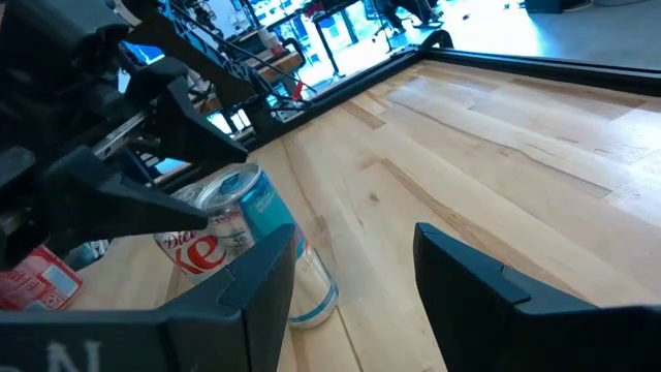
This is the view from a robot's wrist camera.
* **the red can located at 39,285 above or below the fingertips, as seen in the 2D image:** below
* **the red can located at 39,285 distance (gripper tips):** 426 millimeters
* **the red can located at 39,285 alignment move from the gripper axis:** left: 330 millimeters; down: 174 millimeters
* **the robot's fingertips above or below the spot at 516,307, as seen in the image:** above
